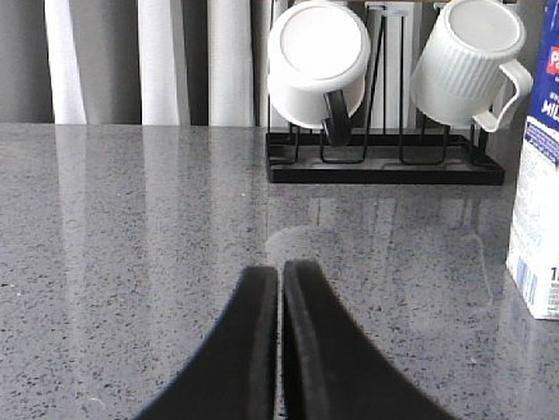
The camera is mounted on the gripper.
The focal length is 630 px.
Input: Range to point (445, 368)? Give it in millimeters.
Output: 338 mm
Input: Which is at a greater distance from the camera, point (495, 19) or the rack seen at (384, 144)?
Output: the rack seen at (384, 144)
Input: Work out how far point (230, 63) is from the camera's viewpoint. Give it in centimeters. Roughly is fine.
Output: 76 cm
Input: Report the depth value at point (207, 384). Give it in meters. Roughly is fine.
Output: 0.08 m
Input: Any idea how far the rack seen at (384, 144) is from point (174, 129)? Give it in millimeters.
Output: 249 mm
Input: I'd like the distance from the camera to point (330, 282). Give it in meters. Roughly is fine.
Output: 0.42 m
